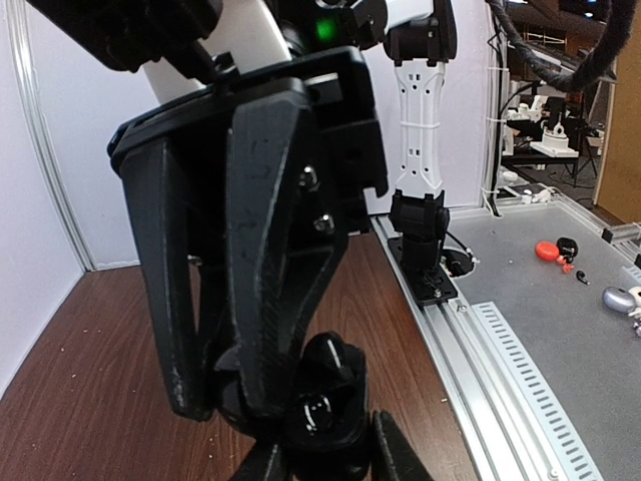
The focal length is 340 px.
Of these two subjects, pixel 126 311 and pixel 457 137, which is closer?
pixel 126 311

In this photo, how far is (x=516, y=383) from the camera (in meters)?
0.345

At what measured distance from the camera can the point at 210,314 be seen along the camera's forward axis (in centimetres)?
10.3

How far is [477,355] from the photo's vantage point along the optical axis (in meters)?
0.394

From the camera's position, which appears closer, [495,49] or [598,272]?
[598,272]

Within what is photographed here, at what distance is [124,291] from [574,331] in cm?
80.0

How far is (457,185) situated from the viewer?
73.0 cm

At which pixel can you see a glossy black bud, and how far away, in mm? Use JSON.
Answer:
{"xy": [318, 411], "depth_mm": 80}

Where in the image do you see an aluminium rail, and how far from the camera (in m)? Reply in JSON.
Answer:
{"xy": [471, 332], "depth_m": 0.430}

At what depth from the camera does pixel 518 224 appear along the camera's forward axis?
66.9 cm

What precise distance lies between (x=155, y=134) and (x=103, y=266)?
2.730ft

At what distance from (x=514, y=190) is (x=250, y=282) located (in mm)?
947

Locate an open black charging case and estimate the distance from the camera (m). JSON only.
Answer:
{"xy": [346, 374], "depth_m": 0.089}

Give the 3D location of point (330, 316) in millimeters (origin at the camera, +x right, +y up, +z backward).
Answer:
(1, -97, -498)

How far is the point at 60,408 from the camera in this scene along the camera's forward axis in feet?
1.143

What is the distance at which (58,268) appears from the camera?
2.000ft

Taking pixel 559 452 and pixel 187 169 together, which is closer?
pixel 187 169

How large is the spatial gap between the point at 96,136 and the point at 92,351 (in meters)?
0.450

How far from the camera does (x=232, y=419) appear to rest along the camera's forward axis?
7.0 centimetres

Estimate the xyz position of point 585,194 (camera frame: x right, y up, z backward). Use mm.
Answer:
(2443, 534, -2553)
